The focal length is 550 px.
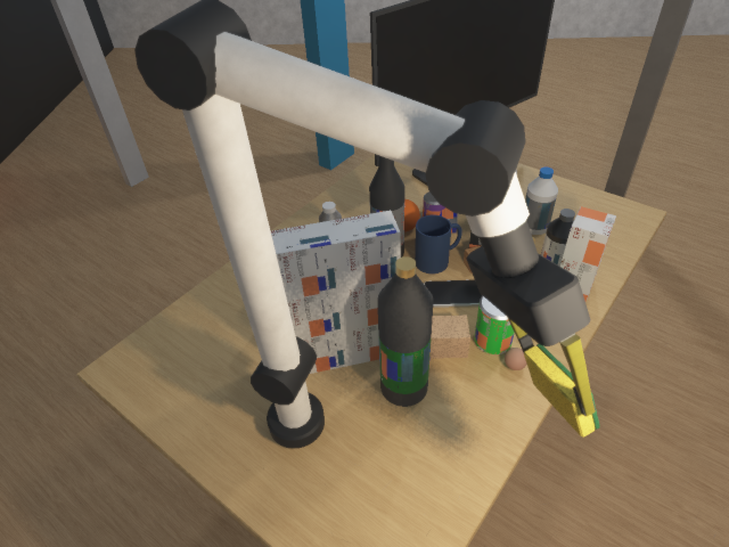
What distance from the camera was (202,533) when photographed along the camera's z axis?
5.104ft

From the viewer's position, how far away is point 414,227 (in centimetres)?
132.0

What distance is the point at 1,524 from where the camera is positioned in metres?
1.599

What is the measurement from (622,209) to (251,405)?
101.8 cm

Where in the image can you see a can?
(492,329)

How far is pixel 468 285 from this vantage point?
119.0cm

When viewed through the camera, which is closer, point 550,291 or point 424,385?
point 550,291

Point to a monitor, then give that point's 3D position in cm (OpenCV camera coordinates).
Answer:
[459,51], at (22.0, -51.4, 126.5)

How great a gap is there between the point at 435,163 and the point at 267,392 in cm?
50.5

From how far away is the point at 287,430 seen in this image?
0.923m

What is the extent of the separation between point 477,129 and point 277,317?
39.2cm

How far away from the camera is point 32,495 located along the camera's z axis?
5.447 feet

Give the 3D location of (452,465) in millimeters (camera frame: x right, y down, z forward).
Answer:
(146, 317, 902)

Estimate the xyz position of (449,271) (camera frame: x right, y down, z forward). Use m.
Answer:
(0.192, -0.004, 1.235)

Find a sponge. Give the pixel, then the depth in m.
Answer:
(558, 389), 0.607 m

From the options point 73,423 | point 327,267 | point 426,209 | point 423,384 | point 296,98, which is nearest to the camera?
point 296,98

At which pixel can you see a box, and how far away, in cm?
(337, 284), 90.2 cm

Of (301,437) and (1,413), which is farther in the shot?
(1,413)

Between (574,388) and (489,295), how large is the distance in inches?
5.14

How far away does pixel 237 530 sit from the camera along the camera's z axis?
1.558 metres

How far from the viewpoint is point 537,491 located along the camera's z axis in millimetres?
1602
